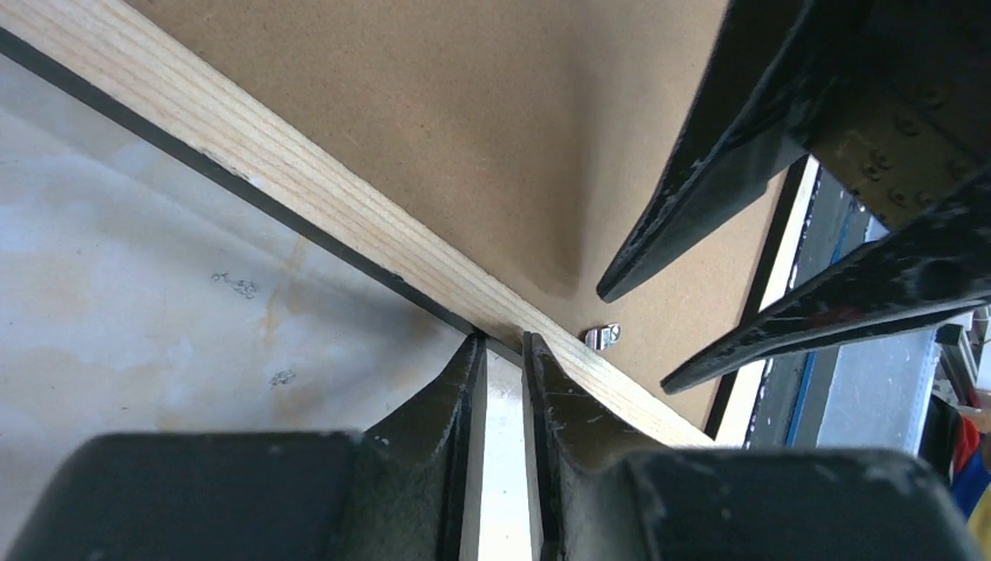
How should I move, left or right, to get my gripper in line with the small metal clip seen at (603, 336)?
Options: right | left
right

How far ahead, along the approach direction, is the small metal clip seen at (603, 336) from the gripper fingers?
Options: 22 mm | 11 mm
22 mm

